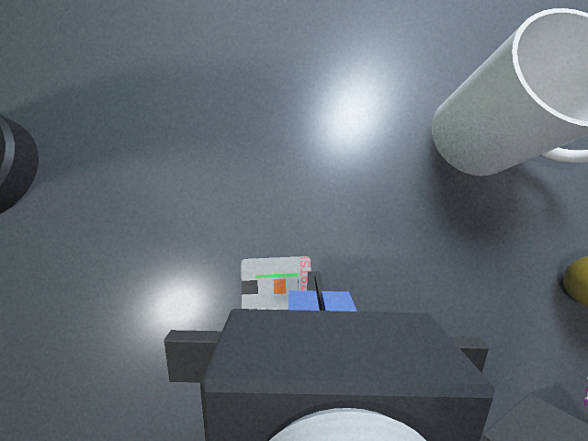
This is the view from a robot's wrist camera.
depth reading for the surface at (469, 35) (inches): 9.0
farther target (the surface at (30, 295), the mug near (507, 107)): surface at (30, 295)
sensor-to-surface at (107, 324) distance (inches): 6.7
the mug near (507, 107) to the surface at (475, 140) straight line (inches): 1.2
